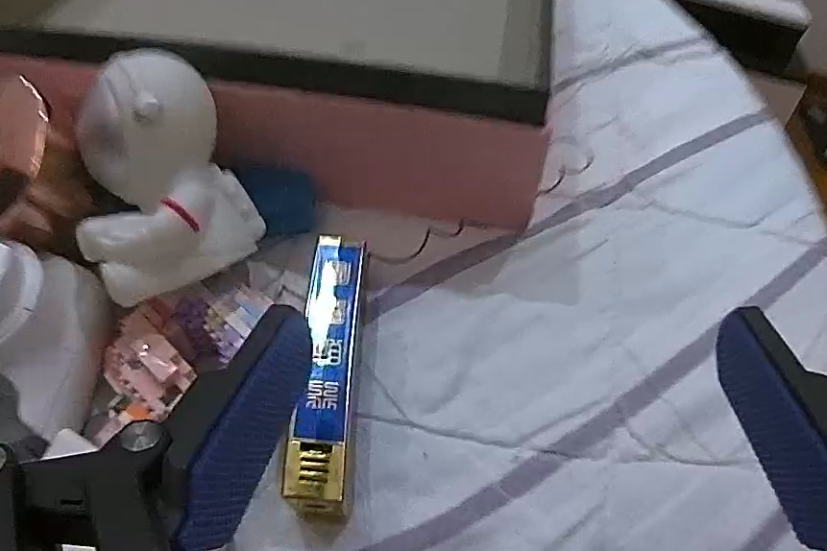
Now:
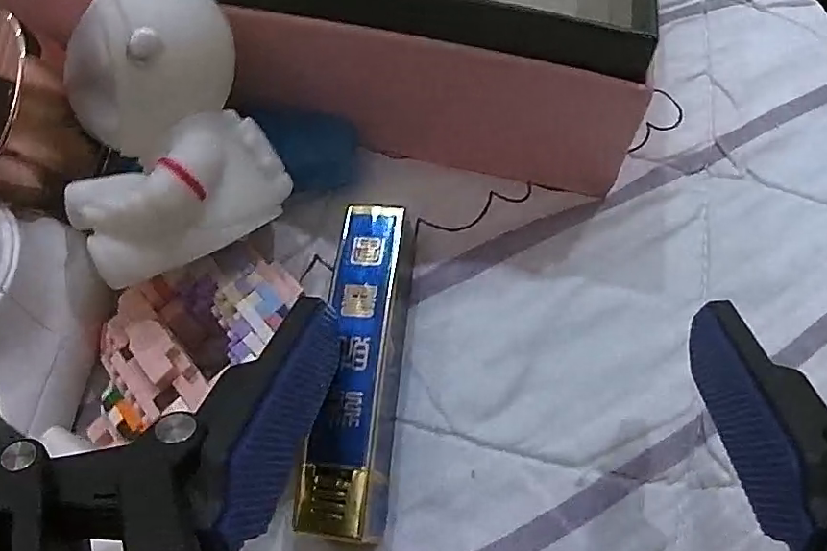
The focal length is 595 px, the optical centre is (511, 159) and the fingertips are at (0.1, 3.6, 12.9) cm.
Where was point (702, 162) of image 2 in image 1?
[610, 197]
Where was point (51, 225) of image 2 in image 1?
[60, 259]
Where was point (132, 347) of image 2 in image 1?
[139, 357]
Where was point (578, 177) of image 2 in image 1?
[500, 213]
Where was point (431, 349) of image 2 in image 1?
[384, 357]
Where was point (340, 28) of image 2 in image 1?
[298, 96]
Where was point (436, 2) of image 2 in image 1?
[376, 72]
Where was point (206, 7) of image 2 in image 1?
[192, 79]
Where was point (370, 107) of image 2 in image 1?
[324, 162]
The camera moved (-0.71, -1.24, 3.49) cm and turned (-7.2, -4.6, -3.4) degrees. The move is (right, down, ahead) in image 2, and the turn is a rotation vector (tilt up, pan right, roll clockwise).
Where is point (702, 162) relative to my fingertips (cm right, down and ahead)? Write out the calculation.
In image 1: (610, 197)
Lens distortion: too large to triangulate
Estimated depth ≈ 19.1 cm
Right of the camera ≈ 6.4 cm
Down from the camera ≈ 0.1 cm
From the fingertips = (right, down, depth) - fingertips = (6.4, 0.1, 19.1) - (0.1, 3.6, 12.9) = (6.3, -3.5, 6.2) cm
Is that point where the fingertips would close? no
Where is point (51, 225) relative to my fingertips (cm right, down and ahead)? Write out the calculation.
In image 1: (60, 259)
Lens distortion: large, but it has little effect on this depth
With the camera's turn undone = (60, 259) rotated by (7.2, 4.6, 3.4) degrees = (132, 156)
Disparity in x = 132 - 51 = 81 px
Pixels from centre = 132 - 511 = -379 px
Depth = (focal length × move right - pixels from centre × move ahead) / disparity = (595 × (-0.71) - (-379) × 3.49) / 81 = (-422.45 - (-1322.71)) / 81 = 900.26 / 81 = 11.1 cm
Right of the camera ≈ -11.1 cm
Down from the camera ≈ 1.6 cm
From the fingertips = (right, down, depth) - fingertips = (-11.1, 1.6, 11.1) - (0.1, 3.6, 12.9) = (-11.2, -2.0, -1.8) cm
Is that point where the fingertips would close? no
